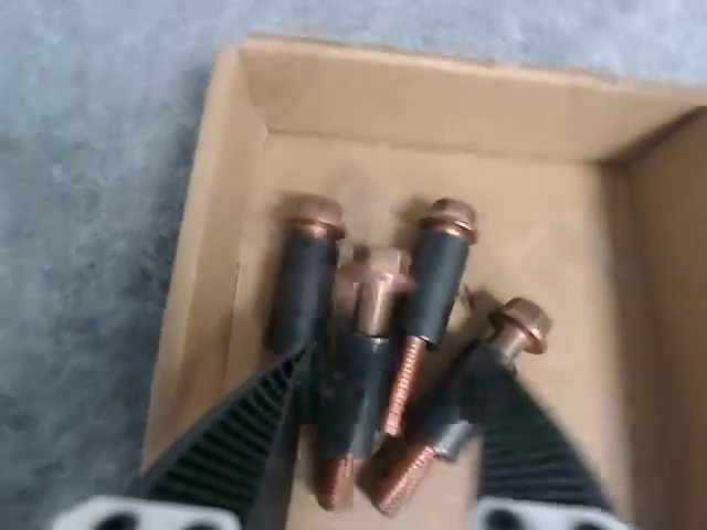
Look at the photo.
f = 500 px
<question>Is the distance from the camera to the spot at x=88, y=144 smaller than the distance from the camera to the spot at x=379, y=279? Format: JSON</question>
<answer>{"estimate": false}</answer>
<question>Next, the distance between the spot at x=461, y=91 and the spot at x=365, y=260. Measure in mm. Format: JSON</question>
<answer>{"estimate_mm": 60}</answer>
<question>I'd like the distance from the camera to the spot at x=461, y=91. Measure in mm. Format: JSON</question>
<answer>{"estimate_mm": 153}</answer>
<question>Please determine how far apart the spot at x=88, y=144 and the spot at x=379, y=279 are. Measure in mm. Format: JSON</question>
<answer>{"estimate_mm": 113}</answer>
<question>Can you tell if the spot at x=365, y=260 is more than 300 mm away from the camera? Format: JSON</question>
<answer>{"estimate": false}</answer>
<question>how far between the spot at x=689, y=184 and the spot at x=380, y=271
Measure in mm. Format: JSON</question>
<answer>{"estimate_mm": 102}</answer>
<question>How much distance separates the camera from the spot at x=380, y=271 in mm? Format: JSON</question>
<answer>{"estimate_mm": 148}</answer>
